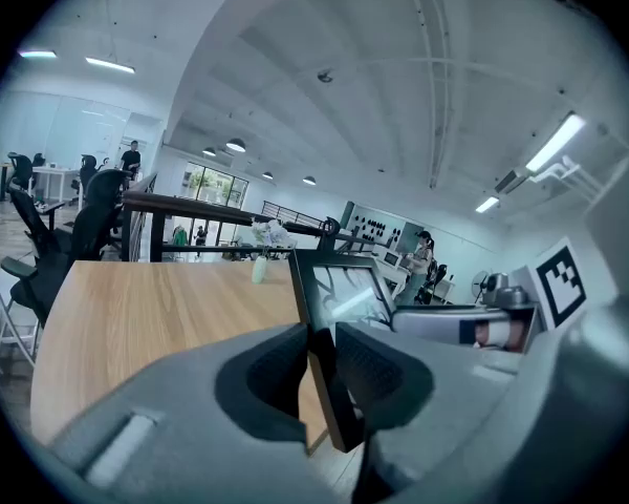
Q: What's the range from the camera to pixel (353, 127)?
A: Somewhere near 333.4 centimetres.
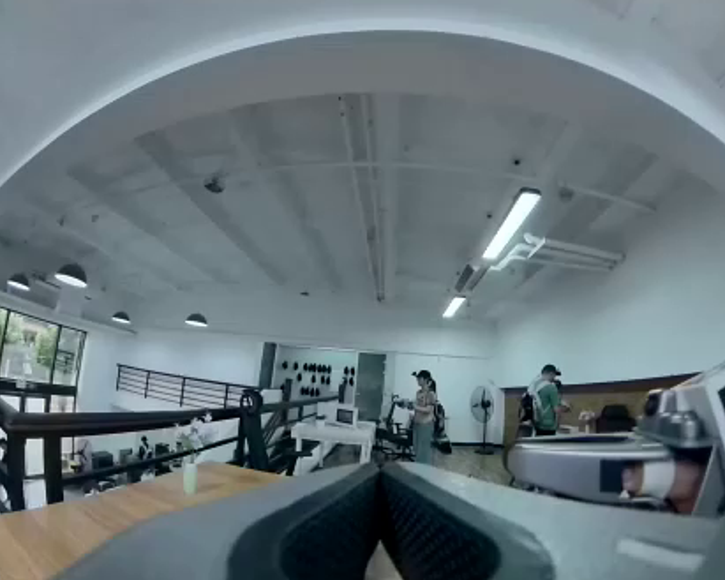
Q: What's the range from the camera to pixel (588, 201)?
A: Somewhere near 236.0 centimetres.
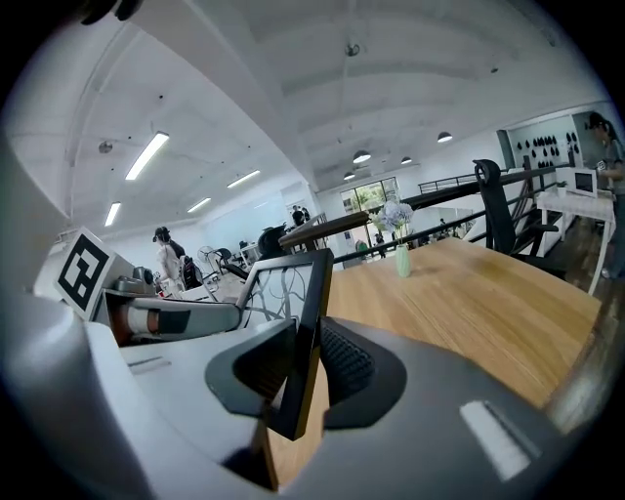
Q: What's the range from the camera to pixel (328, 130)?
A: Somewhere near 390.0 centimetres.
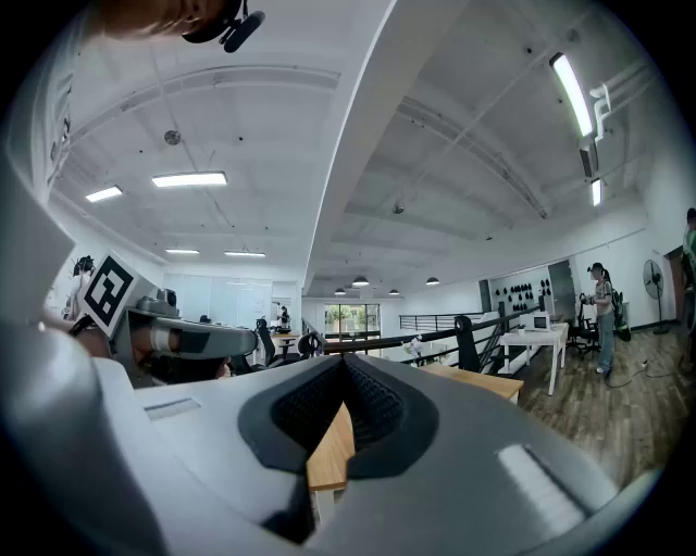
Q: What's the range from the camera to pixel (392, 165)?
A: Somewhere near 250.5 centimetres.
